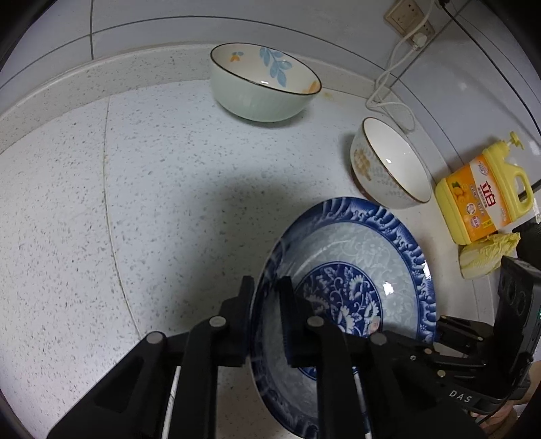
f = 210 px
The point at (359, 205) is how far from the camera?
5.6 inches
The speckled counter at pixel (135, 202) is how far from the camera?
4.9 inches
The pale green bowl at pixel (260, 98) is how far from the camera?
5.6 inches
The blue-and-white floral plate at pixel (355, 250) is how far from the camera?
6.2 inches
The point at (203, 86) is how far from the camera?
7.5 inches
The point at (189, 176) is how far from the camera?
5.8 inches
